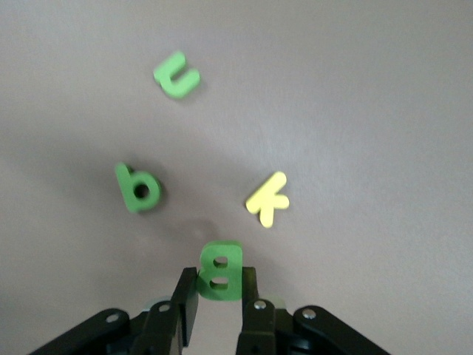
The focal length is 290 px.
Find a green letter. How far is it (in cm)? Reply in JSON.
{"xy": [214, 269], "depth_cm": 15.6}
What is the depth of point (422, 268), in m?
0.202
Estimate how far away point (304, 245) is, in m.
0.198
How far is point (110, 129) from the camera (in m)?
0.190
